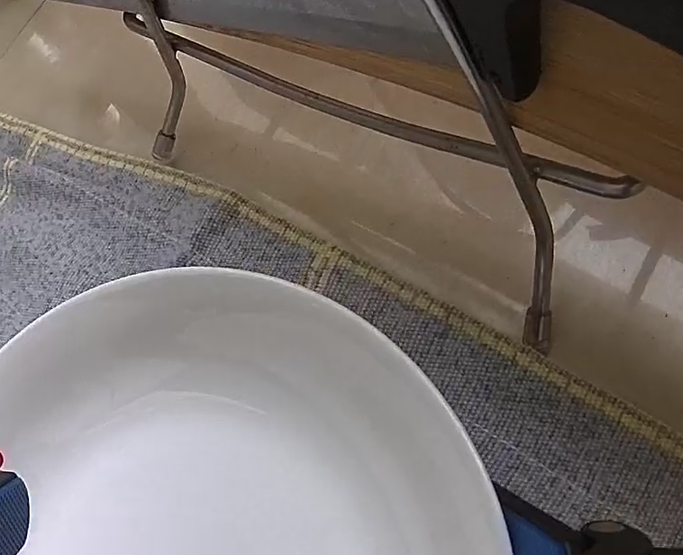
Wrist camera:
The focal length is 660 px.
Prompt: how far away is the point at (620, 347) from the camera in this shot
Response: Around 15.9 cm

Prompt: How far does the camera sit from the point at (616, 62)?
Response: Around 10.2 cm

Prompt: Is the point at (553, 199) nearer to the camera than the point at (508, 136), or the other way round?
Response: The point at (508, 136)

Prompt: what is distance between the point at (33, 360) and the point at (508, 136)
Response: Around 12.6 cm

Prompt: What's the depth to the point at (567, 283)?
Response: Around 17.0 cm

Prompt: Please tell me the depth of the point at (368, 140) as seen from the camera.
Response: Around 20.8 cm

